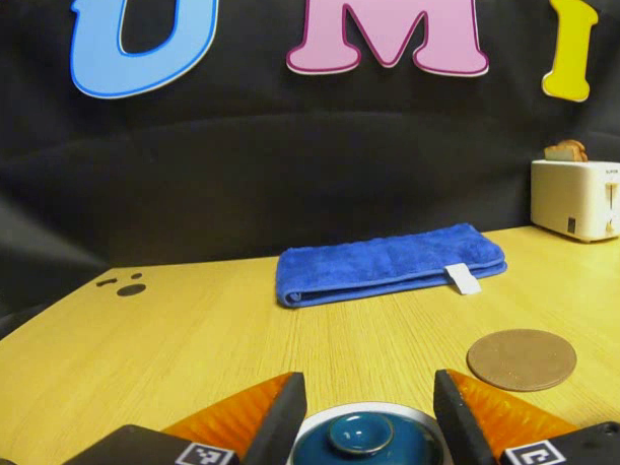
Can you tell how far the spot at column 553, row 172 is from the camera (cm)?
51.0 centimetres
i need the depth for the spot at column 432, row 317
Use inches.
12.9 inches
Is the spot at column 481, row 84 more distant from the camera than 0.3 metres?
Yes
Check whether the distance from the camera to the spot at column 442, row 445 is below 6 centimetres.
No
